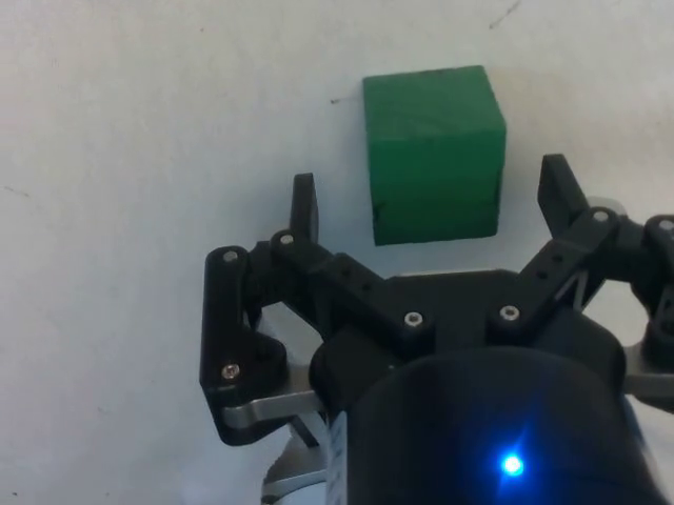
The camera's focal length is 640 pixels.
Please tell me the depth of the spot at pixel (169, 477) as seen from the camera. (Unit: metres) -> 0.45 meters
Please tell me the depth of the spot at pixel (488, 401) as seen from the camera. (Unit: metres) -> 0.11 meters
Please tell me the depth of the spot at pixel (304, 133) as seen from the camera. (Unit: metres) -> 0.28 meters
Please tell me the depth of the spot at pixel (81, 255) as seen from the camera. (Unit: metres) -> 0.32 meters
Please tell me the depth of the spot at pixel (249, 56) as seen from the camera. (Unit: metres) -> 0.25 meters
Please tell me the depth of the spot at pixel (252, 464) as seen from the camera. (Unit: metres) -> 0.44 meters
